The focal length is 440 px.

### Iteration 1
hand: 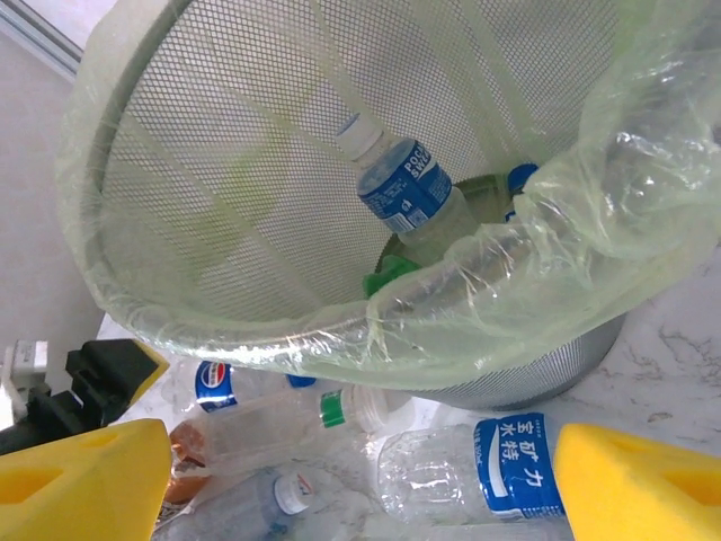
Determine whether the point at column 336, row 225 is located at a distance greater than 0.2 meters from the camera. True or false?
true
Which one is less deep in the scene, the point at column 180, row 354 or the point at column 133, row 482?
point at column 133, row 482
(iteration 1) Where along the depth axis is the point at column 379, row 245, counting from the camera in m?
0.422

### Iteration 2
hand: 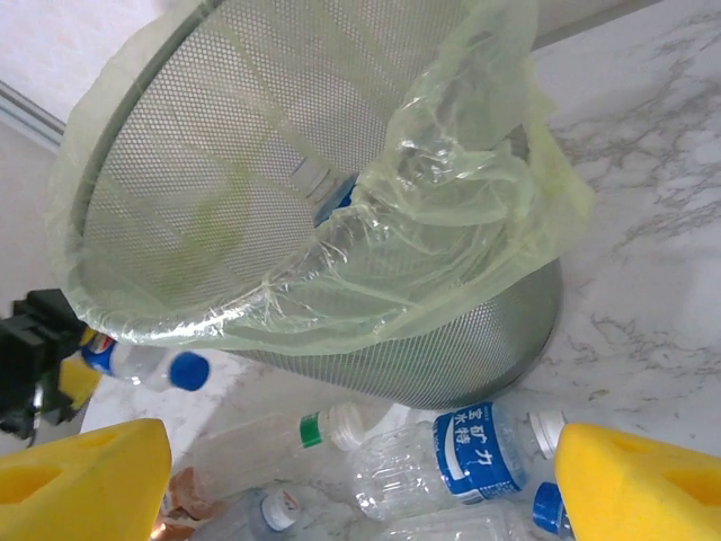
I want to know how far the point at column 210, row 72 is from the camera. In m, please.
0.318
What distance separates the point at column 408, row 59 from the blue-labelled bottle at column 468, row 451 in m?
0.278
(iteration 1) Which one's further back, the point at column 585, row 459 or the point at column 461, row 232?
point at column 461, row 232
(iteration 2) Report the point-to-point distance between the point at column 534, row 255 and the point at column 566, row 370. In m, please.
0.178
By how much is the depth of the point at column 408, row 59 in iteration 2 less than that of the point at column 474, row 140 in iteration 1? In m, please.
0.058
